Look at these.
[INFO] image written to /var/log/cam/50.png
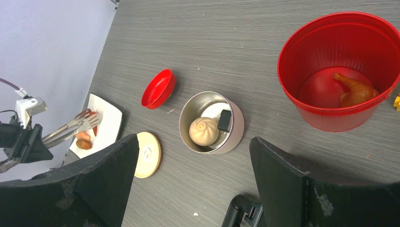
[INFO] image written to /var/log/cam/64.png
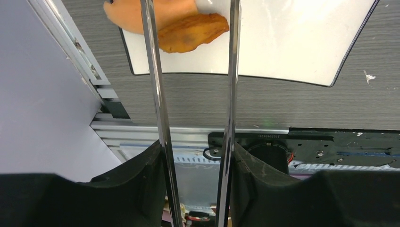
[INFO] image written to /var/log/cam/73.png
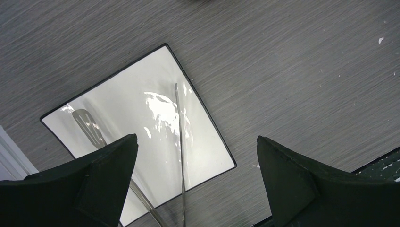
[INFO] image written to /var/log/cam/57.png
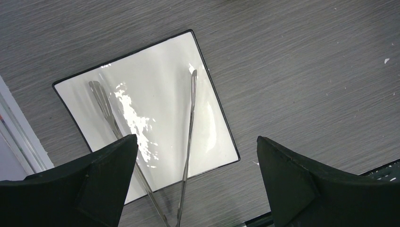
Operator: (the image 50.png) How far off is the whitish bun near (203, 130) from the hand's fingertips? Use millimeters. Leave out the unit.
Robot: 243
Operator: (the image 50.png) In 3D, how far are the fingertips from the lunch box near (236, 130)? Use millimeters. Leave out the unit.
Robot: 219
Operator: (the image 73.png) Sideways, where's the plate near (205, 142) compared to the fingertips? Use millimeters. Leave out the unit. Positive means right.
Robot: 11
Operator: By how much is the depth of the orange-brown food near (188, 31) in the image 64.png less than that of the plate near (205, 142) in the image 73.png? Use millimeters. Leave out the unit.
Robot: 141
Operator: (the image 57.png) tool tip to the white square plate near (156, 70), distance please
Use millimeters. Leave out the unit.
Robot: 185
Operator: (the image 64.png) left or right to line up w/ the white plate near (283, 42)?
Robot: right
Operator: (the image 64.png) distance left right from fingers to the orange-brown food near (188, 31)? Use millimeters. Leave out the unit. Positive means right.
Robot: -7
